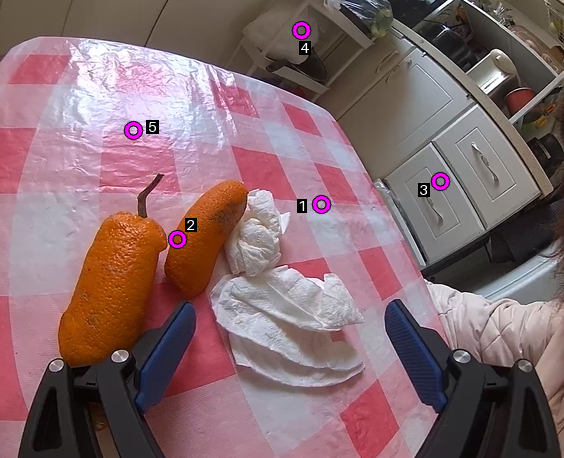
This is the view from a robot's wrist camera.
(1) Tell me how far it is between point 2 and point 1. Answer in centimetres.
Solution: ~16.2 cm
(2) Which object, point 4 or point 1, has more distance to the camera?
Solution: Point 4.
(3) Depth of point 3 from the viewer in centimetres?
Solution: Maybe 68.2 cm.
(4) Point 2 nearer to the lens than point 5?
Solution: Yes.
